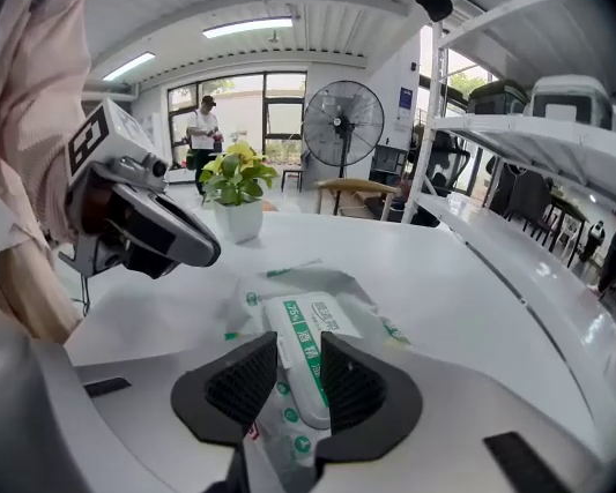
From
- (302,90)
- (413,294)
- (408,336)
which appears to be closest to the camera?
(408,336)

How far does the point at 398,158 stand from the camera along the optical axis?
10.670ft

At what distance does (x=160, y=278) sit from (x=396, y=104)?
4428 mm

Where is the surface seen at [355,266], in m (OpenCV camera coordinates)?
(0.071, 0.029, 0.254)

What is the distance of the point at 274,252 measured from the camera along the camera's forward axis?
26.7 cm

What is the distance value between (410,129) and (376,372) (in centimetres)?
445.5

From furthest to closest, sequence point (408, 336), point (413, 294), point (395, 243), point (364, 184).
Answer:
point (364, 184), point (395, 243), point (413, 294), point (408, 336)

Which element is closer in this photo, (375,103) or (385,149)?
(375,103)

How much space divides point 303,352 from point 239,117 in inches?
174.94

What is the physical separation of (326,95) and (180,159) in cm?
391.1

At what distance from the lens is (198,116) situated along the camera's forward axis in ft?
5.49

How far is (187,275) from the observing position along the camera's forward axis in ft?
0.66

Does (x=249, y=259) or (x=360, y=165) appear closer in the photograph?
(x=249, y=259)

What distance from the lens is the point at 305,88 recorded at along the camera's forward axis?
9.328 feet

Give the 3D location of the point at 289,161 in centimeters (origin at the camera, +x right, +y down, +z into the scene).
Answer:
(-40.1, -192.3, 366.5)

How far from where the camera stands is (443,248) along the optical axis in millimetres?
326

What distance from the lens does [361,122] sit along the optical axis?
1336mm

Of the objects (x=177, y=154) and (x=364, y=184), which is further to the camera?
(x=177, y=154)

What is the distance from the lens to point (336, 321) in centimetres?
13.1

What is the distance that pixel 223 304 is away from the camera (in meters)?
0.17

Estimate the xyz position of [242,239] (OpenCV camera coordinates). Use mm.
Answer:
(-110, -12, 280)

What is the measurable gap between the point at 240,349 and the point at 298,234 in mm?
258

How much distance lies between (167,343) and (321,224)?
322 mm
